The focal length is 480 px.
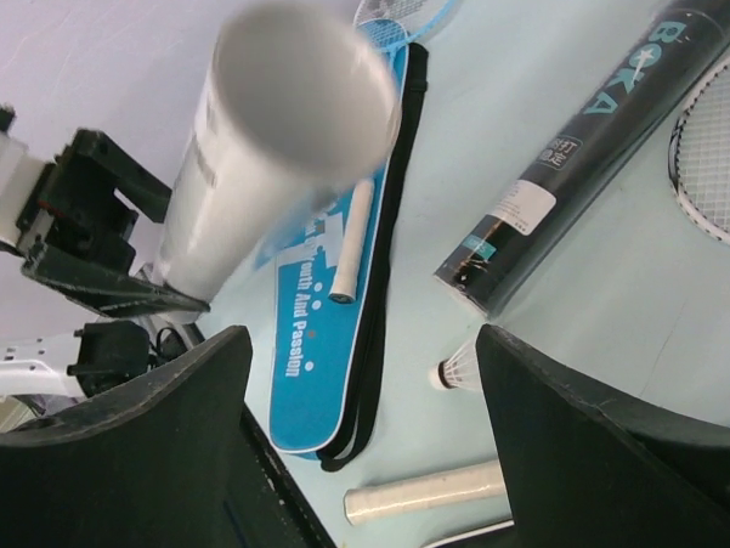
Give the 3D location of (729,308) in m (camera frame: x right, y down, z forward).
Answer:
(0.278, 0.026, 0.357)

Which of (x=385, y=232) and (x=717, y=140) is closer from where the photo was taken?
(x=717, y=140)

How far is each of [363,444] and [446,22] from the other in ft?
2.001

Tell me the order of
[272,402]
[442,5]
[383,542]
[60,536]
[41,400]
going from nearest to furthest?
[60,536] < [383,542] < [272,402] < [442,5] < [41,400]

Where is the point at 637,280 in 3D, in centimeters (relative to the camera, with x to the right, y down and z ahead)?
(23.2, 0.5, 40.1)

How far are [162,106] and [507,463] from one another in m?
0.791

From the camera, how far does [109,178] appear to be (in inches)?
13.24

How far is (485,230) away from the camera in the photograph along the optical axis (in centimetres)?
43.0

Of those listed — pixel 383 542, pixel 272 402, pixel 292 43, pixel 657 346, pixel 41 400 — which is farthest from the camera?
pixel 41 400

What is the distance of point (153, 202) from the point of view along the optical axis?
14.18 inches

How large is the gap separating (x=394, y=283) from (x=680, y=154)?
30.2cm

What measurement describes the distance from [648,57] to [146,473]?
0.505m

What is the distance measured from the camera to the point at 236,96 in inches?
6.04

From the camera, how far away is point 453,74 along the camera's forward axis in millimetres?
651

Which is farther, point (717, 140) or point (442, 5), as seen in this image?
point (442, 5)

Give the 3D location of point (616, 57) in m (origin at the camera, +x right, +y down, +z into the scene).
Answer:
(0.277, -0.238, 0.519)

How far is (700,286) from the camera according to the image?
374 mm

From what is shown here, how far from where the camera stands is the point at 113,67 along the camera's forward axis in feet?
2.262

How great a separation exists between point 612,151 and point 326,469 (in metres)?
0.398

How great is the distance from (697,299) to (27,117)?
82.7 centimetres

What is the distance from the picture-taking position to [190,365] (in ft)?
0.343

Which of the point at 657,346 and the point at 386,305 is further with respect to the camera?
the point at 386,305

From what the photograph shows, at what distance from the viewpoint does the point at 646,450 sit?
59 millimetres
